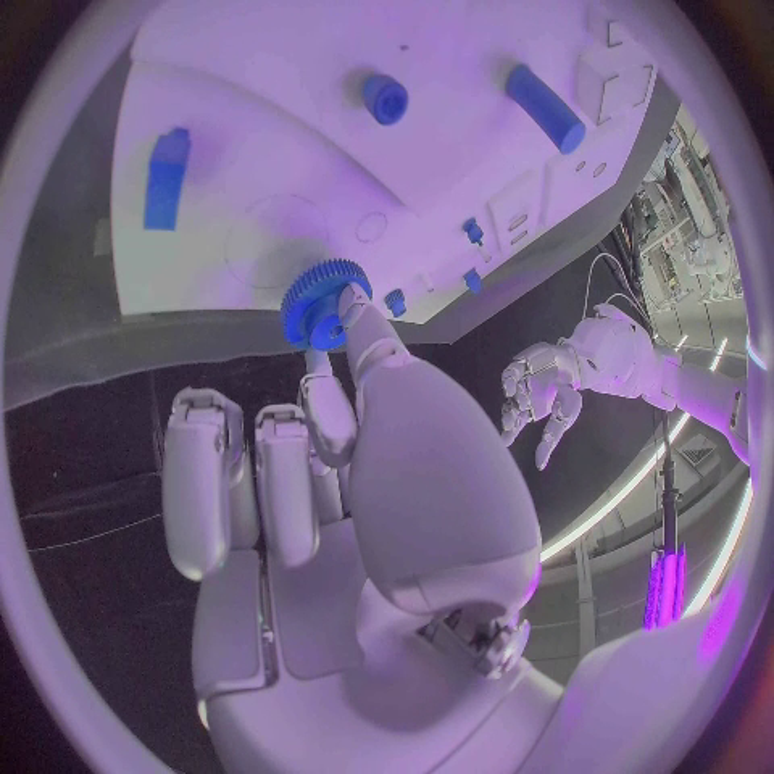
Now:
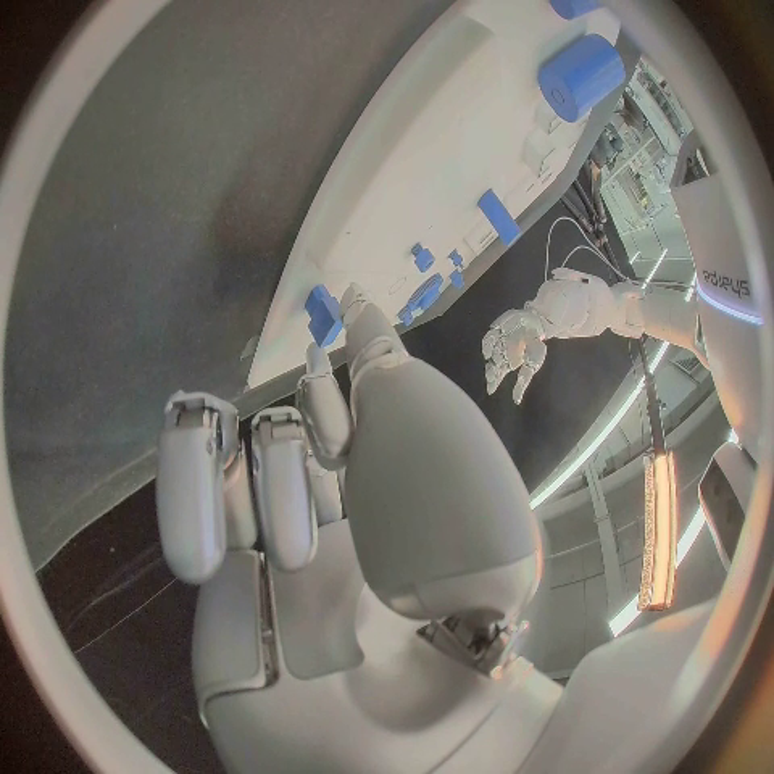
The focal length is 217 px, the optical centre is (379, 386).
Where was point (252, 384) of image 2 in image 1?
[129, 309]
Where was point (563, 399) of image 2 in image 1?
[572, 467]
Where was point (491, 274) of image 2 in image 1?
[515, 309]
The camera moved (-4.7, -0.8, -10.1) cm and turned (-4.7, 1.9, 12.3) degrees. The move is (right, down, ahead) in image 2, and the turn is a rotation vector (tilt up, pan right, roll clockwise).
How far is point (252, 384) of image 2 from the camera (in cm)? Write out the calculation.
Match in image 1: (129, 309)
Lens distortion: too large to triangulate
Depth ≈ 16.7 cm
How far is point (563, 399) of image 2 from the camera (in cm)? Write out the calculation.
Match in image 1: (572, 467)
Lens distortion: too large to triangulate
Depth ≈ 94.4 cm
